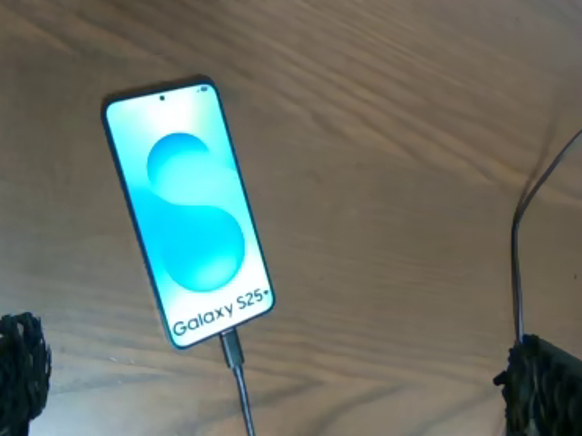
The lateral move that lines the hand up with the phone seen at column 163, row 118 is 0.069 meters left.
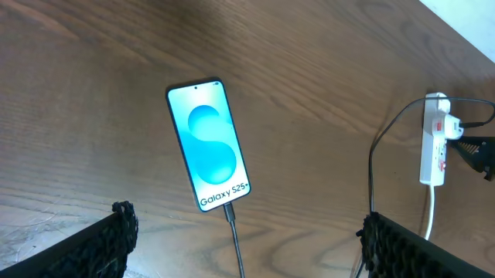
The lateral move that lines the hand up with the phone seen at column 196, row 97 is 0.064 meters left.
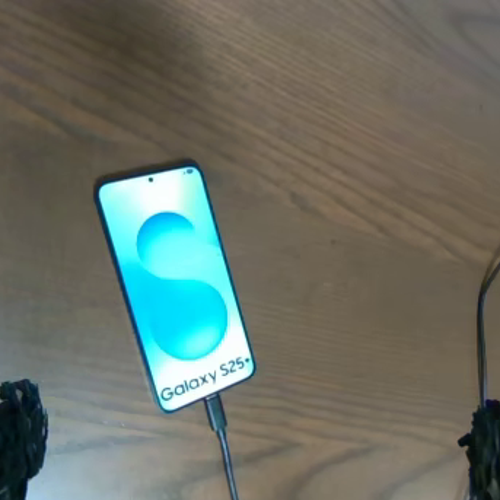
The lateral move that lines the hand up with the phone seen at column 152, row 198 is 0.069 meters left.
